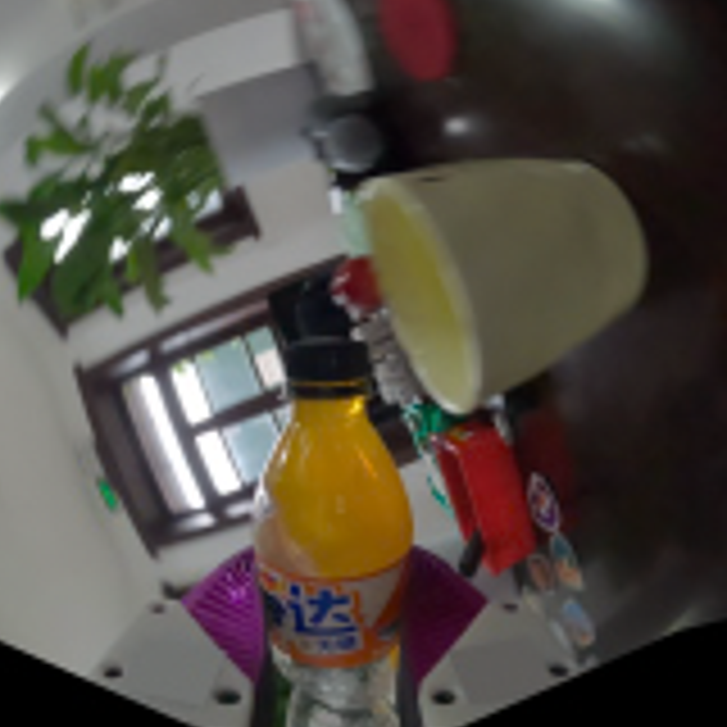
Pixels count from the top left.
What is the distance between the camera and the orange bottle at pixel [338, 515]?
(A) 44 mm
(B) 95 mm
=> (B)
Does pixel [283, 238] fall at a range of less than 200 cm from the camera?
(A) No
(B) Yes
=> (A)
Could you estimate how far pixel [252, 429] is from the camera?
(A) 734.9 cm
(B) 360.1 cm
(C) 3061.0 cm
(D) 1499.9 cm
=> (B)
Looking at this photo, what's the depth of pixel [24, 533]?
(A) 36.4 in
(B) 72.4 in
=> (B)
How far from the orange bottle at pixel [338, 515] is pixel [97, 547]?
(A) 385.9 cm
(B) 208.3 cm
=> (A)
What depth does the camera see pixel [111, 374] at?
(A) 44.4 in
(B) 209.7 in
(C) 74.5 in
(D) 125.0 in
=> (D)
